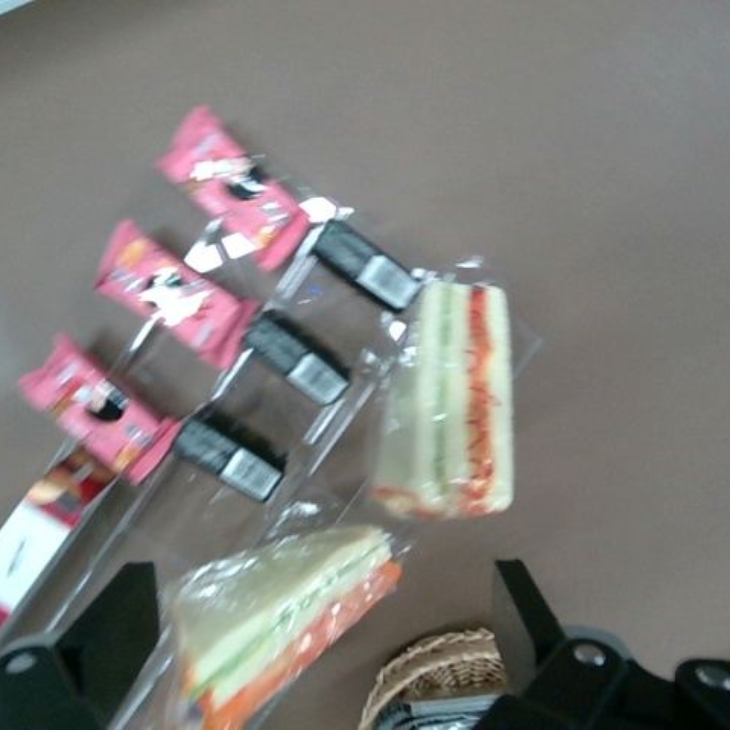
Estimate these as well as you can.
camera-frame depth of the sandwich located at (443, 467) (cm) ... 28
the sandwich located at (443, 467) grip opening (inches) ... 3
